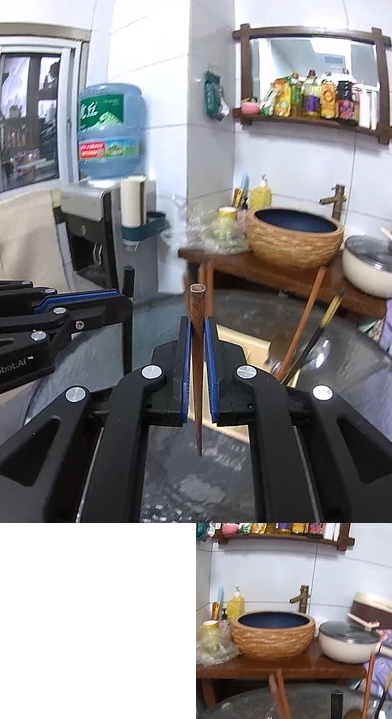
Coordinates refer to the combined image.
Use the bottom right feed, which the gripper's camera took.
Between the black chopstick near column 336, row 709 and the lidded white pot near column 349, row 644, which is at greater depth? The lidded white pot
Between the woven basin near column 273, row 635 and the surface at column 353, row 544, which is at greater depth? The surface at column 353, row 544
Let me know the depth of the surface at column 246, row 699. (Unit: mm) 597 millimetres
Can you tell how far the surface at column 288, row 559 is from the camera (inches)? 45.3 inches
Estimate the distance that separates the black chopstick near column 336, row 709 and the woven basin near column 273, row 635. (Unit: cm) 68.8 centimetres
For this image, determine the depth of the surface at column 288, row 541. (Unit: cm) 112.4 centimetres
